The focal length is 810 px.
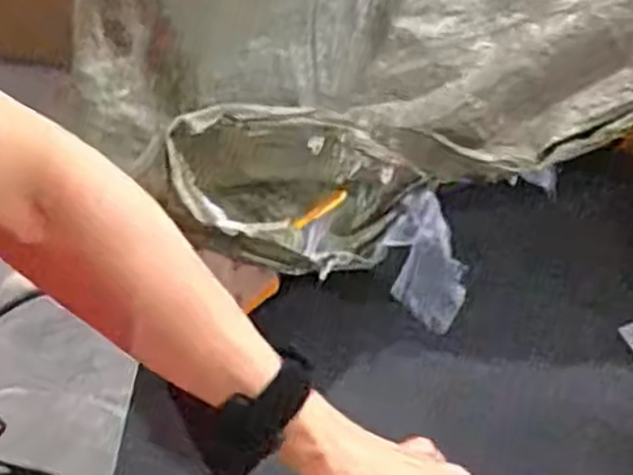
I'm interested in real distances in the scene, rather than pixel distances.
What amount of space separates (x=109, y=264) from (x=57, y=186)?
0.149 ft

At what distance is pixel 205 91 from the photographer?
572mm

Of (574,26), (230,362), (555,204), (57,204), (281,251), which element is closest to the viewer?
(57,204)

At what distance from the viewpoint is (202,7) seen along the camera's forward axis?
21.50 inches

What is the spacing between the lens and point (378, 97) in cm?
61.2

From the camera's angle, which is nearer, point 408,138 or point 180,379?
point 180,379

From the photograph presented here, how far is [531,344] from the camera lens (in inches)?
23.37

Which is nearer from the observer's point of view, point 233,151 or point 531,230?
point 233,151

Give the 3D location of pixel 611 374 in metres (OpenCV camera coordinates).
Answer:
(0.201, 0.094, 0.564)

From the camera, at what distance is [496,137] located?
562mm

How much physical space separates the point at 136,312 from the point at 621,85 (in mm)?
350

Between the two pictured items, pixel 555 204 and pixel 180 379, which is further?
pixel 555 204

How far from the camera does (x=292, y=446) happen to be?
1.371 feet

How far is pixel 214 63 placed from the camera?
22.41 inches

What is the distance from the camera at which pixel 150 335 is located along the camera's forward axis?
39.7 centimetres

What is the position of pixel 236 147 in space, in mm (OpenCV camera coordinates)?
(-52, -58, 526)

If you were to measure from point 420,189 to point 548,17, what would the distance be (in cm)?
15.4

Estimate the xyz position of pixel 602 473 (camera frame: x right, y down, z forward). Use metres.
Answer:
(0.180, 0.149, 0.523)

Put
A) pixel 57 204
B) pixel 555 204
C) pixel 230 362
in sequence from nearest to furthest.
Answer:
pixel 57 204 → pixel 230 362 → pixel 555 204

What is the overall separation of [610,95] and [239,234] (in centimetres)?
25.9

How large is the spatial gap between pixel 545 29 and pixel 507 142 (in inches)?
3.81

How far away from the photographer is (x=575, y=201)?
776 millimetres

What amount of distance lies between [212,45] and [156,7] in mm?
48
